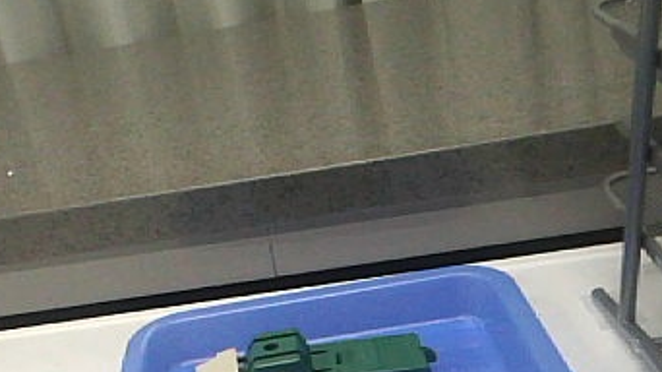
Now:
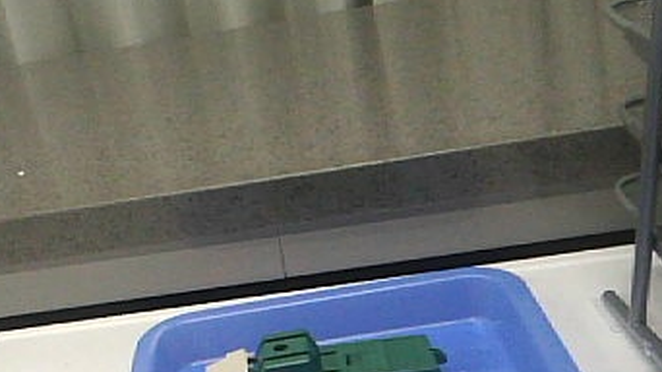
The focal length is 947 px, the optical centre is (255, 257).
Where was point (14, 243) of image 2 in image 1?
[3, 243]
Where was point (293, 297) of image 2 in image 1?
[282, 296]
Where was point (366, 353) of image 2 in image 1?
[356, 352]
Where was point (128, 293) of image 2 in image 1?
[117, 293]
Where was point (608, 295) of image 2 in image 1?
[598, 293]
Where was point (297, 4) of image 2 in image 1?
[286, 3]
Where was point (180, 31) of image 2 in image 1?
[170, 30]
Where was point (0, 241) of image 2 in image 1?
out of view
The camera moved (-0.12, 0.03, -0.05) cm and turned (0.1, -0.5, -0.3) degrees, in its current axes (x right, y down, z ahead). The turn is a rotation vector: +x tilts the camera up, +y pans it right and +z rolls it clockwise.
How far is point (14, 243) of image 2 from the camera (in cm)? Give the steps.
Match in image 1: (3, 243)
Lens distortion: small
Without the rotation = (3, 243) rotated by (-0.1, 0.5, 0.3) degrees = (12, 243)
Parallax in x = 12 - 14 = -2 px, too small to triangulate
Depth ≈ 73.1 cm
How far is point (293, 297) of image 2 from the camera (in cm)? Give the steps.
Match in image 1: (282, 296)
Lens distortion: small
Without the rotation = (282, 296) rotated by (-0.1, 0.5, 0.3) degrees = (290, 298)
Parallax in x = 290 - 293 = -3 px, too small to triangulate
Depth ≈ 65.8 cm
